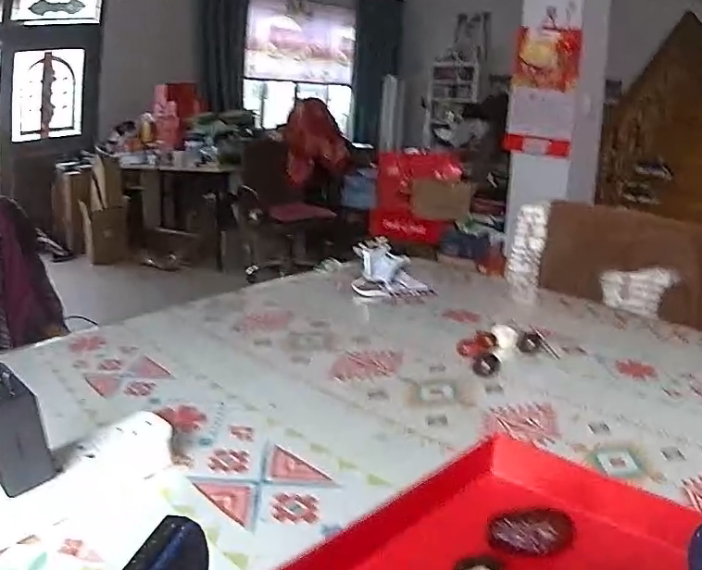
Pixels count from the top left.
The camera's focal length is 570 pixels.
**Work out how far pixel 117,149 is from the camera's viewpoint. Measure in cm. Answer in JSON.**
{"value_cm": 466}

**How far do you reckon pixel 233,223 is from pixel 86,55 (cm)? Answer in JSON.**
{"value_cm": 259}

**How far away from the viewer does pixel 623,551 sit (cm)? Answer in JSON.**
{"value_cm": 29}

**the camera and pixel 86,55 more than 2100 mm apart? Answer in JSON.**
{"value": true}

